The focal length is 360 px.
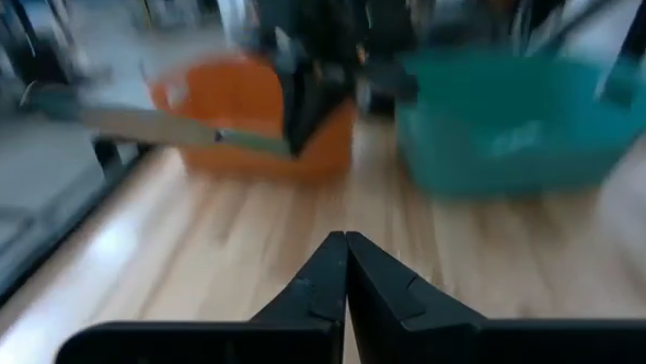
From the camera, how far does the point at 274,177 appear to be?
1.596 ft

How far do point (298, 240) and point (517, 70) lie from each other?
391mm

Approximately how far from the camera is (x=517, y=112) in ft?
1.769

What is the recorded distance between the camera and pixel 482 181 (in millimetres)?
404

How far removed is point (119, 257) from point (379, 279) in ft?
1.252

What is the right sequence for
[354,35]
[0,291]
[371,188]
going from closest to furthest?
[354,35] < [0,291] < [371,188]

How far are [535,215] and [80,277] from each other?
1.622ft

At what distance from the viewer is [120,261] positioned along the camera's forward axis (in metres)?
0.367

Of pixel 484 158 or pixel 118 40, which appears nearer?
pixel 484 158

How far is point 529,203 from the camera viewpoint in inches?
16.66

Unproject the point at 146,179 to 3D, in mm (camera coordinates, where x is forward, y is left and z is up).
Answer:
(494, 250, 4)

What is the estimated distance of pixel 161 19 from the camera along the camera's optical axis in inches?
189.34

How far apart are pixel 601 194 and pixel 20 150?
10.609 feet

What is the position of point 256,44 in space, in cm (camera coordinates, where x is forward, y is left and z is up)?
(33.1, 6.2, 12.8)

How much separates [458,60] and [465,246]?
0.262 metres

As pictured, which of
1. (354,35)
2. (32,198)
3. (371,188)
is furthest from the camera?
(32,198)

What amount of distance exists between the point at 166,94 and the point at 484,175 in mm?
423

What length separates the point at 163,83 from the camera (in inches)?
19.39

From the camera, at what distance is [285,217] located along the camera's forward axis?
1.372ft

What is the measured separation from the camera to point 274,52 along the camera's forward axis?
0.323 metres

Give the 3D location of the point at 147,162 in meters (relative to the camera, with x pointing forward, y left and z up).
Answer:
(0.530, 0.267, 0.029)

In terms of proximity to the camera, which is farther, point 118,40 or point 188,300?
point 118,40

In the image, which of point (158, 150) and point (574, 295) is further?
point (158, 150)
